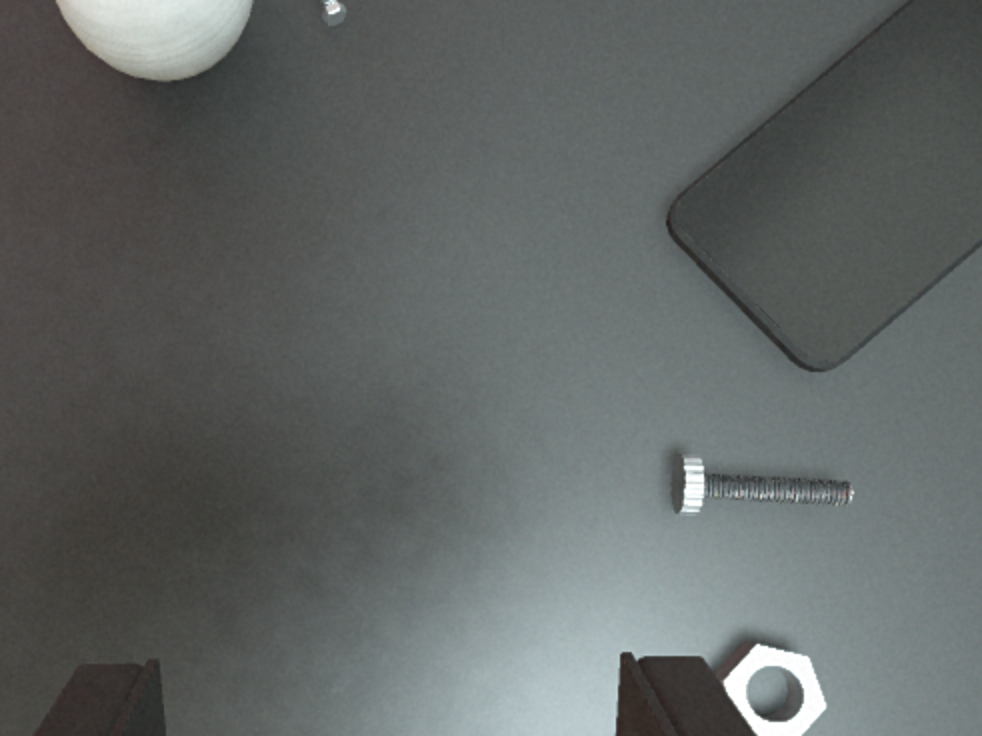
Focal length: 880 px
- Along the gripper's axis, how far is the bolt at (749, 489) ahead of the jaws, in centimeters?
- 15.1 centimeters.
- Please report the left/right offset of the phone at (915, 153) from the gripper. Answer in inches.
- 6.8 inches to the right.
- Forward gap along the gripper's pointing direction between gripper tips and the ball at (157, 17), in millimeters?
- 190 millimeters.
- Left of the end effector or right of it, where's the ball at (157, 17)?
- Left.
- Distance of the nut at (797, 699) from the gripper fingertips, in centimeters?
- 19.5 centimeters.
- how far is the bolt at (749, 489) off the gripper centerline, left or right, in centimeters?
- 11.2 centimeters to the right.
